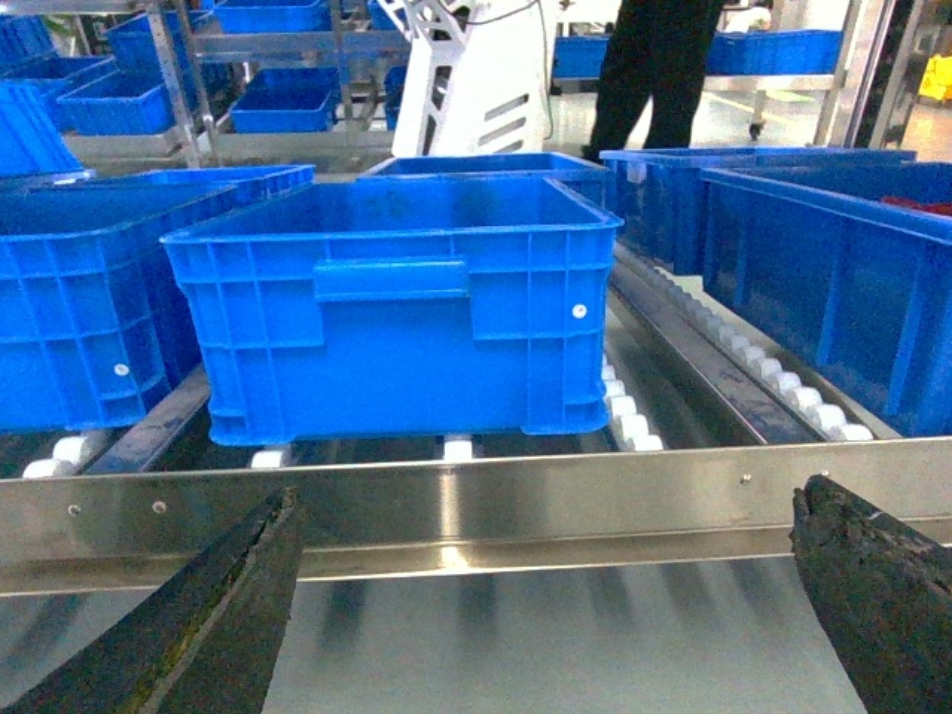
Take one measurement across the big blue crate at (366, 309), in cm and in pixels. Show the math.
Real size ≈ 29.6 cm
Opposite edges: (193, 316), (604, 301)
Apparent size = √((604 − 193)² + (316 − 301)²) = 411 px
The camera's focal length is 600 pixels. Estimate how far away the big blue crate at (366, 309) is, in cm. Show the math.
Distance = focal length × real size ÷ apparent size = 600 × 29.6 ÷ 411 = 43.2 cm
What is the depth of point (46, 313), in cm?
45.8
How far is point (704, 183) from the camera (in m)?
0.838
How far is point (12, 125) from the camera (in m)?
1.040
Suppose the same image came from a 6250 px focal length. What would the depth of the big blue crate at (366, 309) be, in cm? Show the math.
Distance = focal length × real size ÷ apparent size = 6250 × 29.6 ÷ 411 = 450.1 cm
